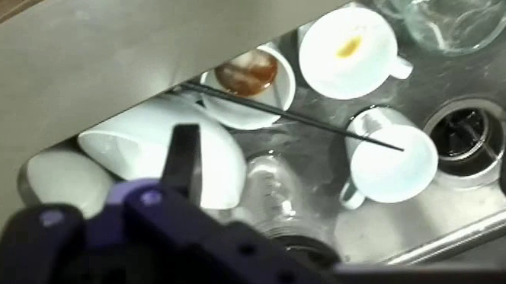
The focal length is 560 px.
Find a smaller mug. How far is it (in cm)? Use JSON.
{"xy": [391, 173], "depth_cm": 57.5}
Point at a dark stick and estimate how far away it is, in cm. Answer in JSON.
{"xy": [225, 96], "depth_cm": 51.7}
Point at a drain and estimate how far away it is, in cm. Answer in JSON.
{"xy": [465, 124], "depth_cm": 64.7}
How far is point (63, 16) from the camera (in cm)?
37.2
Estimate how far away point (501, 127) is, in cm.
64.0
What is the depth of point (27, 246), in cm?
9.8
